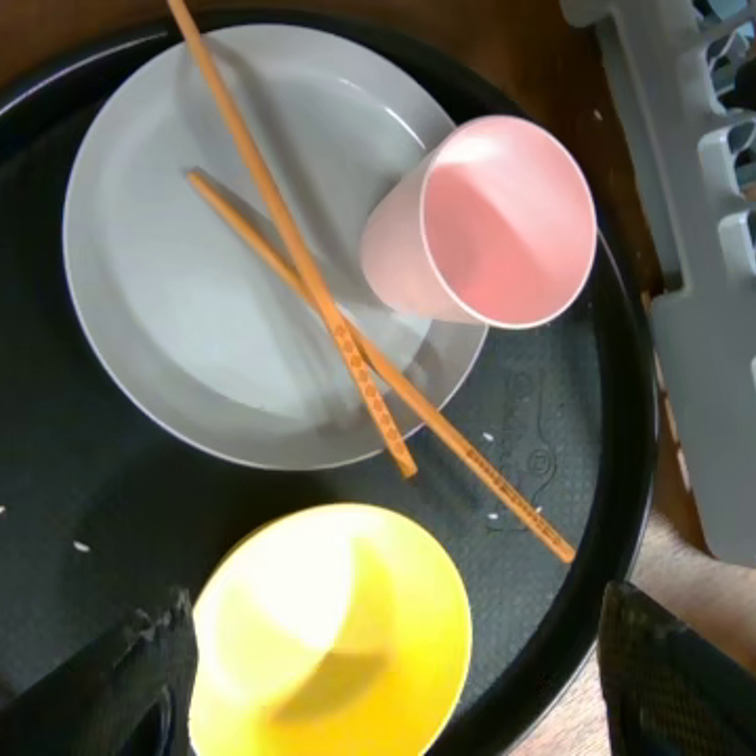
How far off are the gripper fingertips from the yellow bowl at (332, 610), in cm?
It's 23.1cm.
